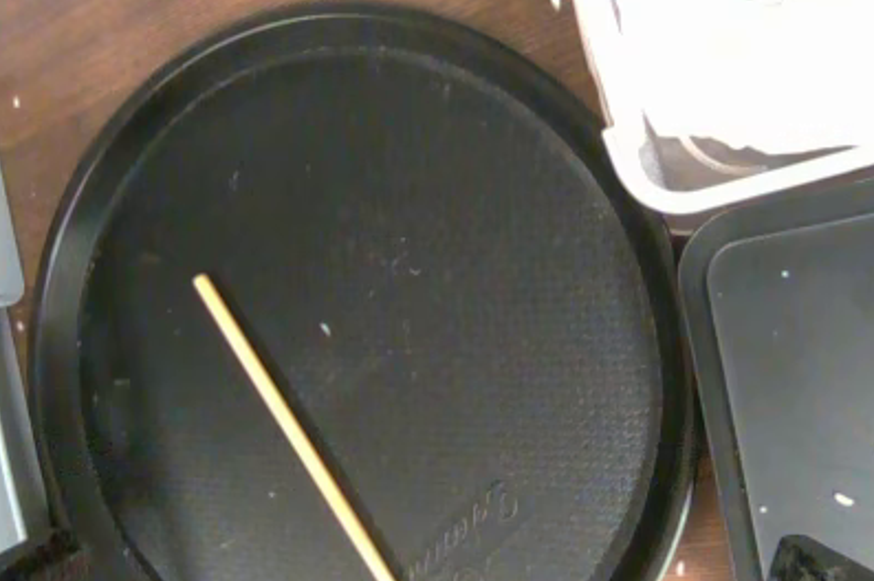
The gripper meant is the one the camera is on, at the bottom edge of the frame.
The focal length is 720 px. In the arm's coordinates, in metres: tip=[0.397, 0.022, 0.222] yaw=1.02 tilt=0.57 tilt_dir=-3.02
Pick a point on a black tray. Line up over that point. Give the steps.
Black tray: pixel (828, 269)
Where the gripper would land: (619, 395)
Gap right in the picture ≈ 0.078 m
Gap up in the picture ≈ 0.053 m
Picture right, in the arm's axes = (cos(yaw), sin(yaw)) = (cos(1.02), sin(1.02)) = (0.523, 0.852)
Picture up, in the arm's axes = (-sin(yaw), cos(yaw)) = (-0.852, 0.523)
Move = gap right × picture right + gap up × picture up = 0.078 × (0.523, 0.852) + 0.053 × (-0.852, 0.523) = (-0.004, 0.094) m
New position = tip + move = (0.397, 0.022) + (-0.004, 0.094) = (0.393, 0.116) m
Distance to move = √((-0.004)² + 0.094²) = 0.094 m
Already lined up (within 0.02 m)? 0.094 ≥ 0.02, so no
